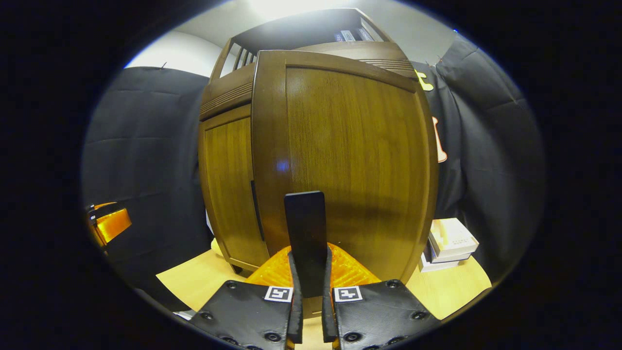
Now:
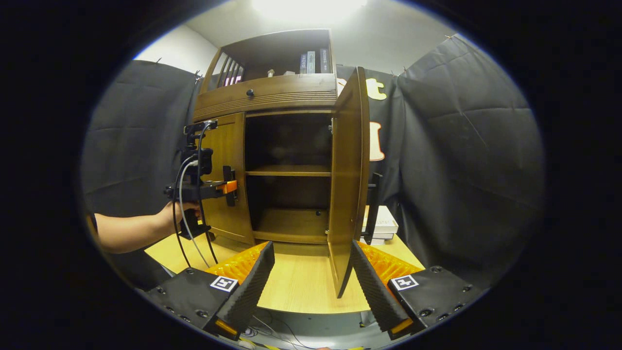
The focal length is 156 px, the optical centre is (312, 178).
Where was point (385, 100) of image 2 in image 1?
[433, 91]
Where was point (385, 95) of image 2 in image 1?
[431, 86]
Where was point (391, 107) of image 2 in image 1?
[441, 99]
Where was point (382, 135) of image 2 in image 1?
[441, 131]
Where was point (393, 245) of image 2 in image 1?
[463, 265]
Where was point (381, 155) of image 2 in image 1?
[443, 156]
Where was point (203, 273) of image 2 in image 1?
on the gripper
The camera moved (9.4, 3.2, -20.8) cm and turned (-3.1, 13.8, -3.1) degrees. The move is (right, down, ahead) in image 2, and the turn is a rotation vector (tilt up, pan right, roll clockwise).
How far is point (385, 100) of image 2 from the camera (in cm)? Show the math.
Match in image 1: (433, 91)
Lens distortion: too large to triangulate
Depth: about 99.6 cm
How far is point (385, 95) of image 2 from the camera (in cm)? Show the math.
Match in image 1: (431, 86)
Lens distortion: too large to triangulate
Depth: about 99.6 cm
